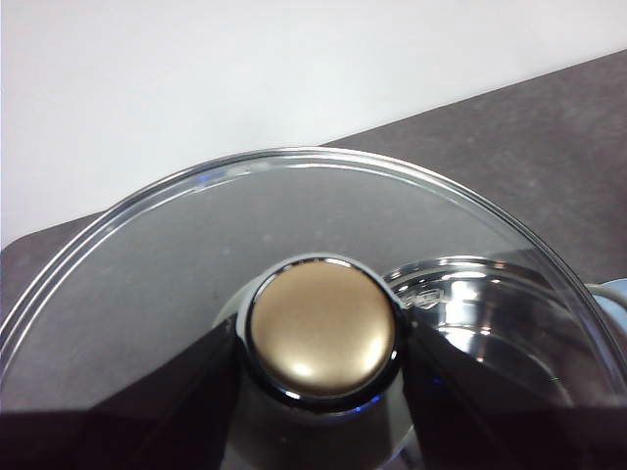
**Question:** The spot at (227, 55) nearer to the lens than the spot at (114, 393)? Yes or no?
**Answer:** no

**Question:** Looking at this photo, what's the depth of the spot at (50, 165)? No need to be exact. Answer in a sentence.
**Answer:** I'd estimate 0.71 meters.

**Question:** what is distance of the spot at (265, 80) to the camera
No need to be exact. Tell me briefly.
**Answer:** Close to 0.74 meters.

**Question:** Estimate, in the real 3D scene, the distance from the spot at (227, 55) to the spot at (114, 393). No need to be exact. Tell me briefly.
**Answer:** Approximately 0.64 meters.

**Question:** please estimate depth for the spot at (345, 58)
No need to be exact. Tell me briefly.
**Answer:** Estimated at 0.76 meters.

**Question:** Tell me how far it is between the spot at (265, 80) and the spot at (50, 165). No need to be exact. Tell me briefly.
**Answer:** Just about 0.37 meters.

